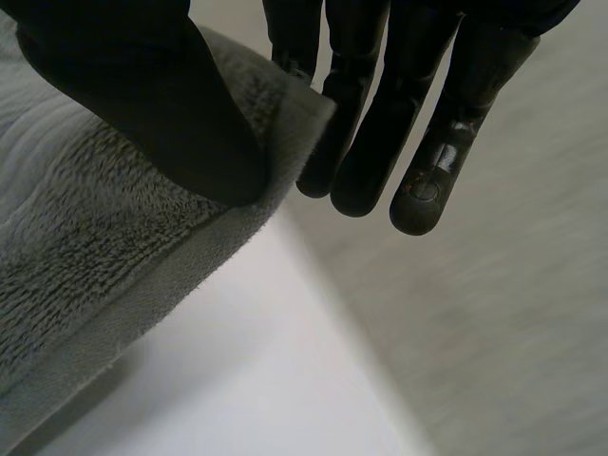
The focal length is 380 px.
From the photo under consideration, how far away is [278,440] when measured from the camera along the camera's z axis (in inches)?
14.22

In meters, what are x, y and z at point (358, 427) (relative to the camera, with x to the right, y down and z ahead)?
(0.074, 0.257, 0.472)

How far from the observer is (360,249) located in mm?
633

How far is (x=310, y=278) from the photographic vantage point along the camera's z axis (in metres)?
0.601

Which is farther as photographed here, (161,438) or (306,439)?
(306,439)

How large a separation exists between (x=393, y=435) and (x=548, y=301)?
286 millimetres

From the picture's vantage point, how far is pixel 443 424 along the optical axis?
594 mm

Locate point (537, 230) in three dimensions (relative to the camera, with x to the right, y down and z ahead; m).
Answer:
(0.328, 0.008, 0.515)

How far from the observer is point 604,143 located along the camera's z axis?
0.474 meters

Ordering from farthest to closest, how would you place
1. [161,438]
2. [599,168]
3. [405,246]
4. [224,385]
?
1. [405,246]
2. [599,168]
3. [224,385]
4. [161,438]

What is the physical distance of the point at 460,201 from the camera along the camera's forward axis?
557 mm

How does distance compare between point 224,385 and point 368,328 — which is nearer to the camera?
point 224,385

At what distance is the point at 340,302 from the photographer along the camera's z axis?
2.091ft

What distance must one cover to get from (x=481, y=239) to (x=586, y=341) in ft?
0.614

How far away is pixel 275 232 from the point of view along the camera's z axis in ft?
1.967

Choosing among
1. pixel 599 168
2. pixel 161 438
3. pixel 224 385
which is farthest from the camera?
pixel 599 168

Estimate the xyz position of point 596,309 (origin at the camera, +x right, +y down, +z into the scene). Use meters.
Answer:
(0.392, 0.112, 0.492)

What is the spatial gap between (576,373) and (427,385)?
0.204 metres

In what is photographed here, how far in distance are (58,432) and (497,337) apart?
545mm

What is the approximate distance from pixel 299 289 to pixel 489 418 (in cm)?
35.0

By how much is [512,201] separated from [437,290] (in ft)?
0.555

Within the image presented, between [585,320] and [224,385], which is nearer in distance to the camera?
[224,385]

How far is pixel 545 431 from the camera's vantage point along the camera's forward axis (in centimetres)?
53.0
